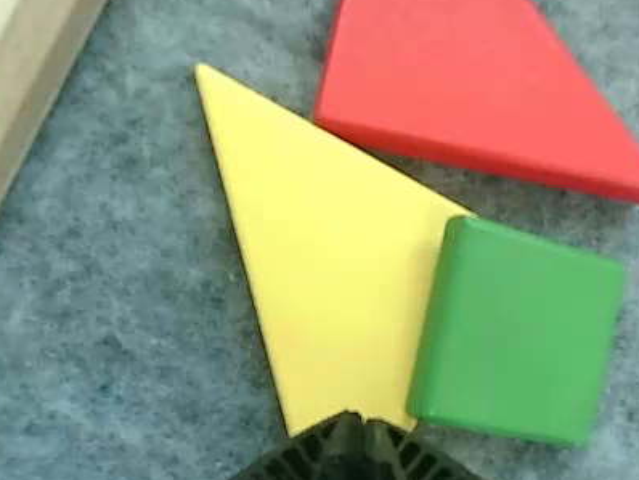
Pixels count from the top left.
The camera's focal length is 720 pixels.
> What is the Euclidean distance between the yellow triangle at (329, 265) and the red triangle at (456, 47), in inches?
1.9
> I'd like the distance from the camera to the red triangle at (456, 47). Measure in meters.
0.137
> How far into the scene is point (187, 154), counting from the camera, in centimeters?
14.4
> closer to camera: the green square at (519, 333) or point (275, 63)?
green square at (519, 333)
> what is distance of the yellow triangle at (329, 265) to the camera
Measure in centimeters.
12.9
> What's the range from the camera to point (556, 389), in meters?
0.120
